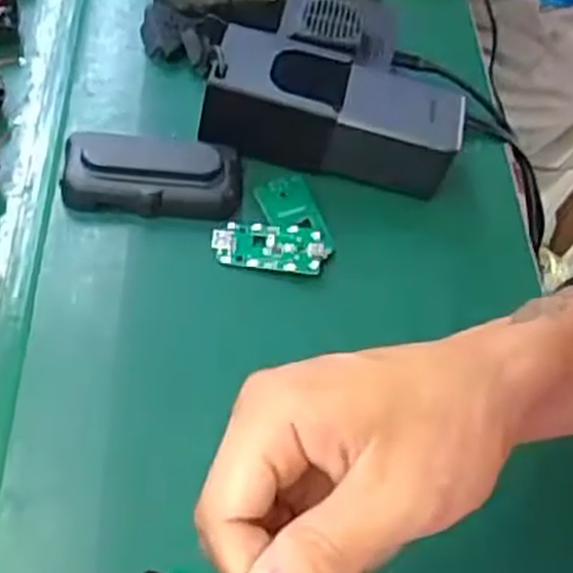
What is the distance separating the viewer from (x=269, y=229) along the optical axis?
1.590 feet

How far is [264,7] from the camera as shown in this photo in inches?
22.50

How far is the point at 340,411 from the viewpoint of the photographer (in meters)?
0.250

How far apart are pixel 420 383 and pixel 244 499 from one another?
65 mm

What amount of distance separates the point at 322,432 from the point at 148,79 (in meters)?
0.370

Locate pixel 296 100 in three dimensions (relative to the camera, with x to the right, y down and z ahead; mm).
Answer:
(5, -111, 478)

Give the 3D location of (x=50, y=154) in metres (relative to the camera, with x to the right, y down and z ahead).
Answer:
(-0.153, -0.086, 0.508)

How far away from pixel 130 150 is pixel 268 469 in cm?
28.2

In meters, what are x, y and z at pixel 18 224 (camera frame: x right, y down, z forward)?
(-0.162, -0.038, 0.476)

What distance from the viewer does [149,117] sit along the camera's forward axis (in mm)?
533

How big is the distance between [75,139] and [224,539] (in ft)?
1.007

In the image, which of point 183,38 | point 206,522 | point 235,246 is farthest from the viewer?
point 183,38

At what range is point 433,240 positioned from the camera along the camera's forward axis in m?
0.500

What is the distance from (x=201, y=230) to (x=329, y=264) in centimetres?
7.9

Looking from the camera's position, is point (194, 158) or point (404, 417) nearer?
point (404, 417)

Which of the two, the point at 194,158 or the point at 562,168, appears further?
the point at 562,168

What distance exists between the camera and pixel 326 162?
1.691ft

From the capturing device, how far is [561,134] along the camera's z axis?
2.874ft

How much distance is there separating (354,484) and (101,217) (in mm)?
280

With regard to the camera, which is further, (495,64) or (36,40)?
(495,64)

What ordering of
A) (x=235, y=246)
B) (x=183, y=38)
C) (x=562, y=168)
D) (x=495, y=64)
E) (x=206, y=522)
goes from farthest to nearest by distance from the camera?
(x=562, y=168)
(x=495, y=64)
(x=183, y=38)
(x=235, y=246)
(x=206, y=522)

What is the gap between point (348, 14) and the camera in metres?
0.528

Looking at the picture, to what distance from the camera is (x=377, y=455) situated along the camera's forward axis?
245mm
